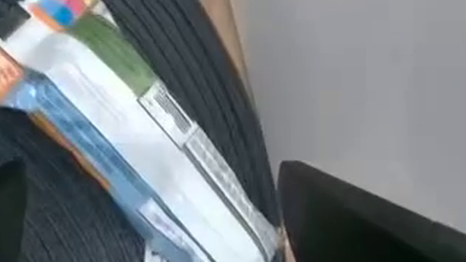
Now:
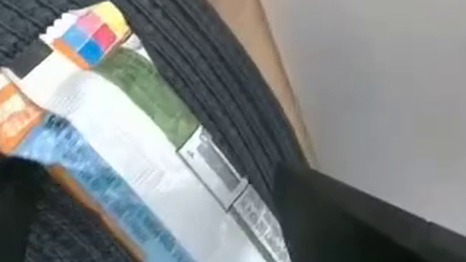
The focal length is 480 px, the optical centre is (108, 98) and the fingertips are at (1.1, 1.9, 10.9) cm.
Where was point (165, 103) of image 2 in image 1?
[127, 59]
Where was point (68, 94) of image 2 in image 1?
[44, 53]
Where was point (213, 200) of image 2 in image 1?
[169, 140]
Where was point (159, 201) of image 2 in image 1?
[122, 141]
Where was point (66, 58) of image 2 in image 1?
[42, 21]
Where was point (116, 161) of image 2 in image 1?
[86, 108]
